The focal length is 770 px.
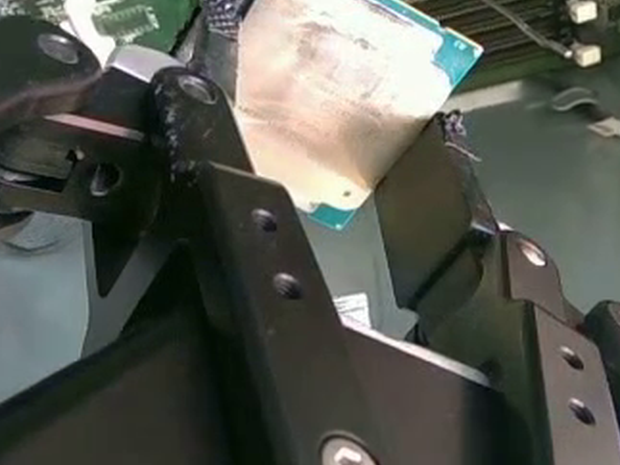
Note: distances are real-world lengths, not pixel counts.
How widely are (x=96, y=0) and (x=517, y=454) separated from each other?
262 millimetres

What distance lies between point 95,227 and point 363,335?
0.043 metres

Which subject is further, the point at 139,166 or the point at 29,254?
the point at 29,254

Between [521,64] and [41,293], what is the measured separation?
218 millimetres

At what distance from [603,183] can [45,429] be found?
247 mm

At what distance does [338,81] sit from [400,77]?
0.012m

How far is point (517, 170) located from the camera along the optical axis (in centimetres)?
29.0

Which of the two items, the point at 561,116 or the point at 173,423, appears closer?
the point at 173,423

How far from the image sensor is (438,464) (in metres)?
0.080

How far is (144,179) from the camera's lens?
108mm

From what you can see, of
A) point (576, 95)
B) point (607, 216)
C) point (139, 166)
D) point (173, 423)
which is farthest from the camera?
point (576, 95)

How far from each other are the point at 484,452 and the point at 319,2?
0.082 metres

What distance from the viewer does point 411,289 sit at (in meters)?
0.133

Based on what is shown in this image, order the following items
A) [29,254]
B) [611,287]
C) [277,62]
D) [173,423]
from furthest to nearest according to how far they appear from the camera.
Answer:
[29,254], [611,287], [277,62], [173,423]

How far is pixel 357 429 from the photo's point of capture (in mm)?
69

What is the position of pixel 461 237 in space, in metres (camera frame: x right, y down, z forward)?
(0.025, 0.001, 0.127)

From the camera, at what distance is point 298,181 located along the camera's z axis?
0.156 meters

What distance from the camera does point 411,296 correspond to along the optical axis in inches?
5.22

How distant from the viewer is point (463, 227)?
12.7 cm

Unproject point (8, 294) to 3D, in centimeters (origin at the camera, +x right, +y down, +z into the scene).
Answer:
(-12.4, 2.6, 31.1)

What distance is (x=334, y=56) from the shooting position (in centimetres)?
13.9

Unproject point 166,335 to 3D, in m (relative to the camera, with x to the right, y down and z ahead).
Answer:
(-0.014, 0.010, 0.076)

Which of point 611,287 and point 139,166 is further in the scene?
point 611,287
